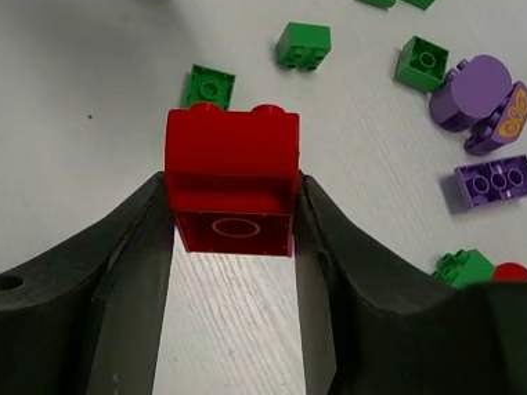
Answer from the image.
1. With the purple brick near (x=501, y=180) as reference, answer right or left: where is the green lego near (x=421, y=64) in the image? Return JSON.
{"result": "left"}
2. Is the green lego near (x=421, y=64) narrow enough to fit between fingers with a 20 millimeters opening? Return JSON.
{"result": false}
3. Which way, up or down in the image, would the purple brick near (x=501, y=180) have to slide to end up at the green lego near (x=421, y=64)? Return JSON.
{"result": "up"}
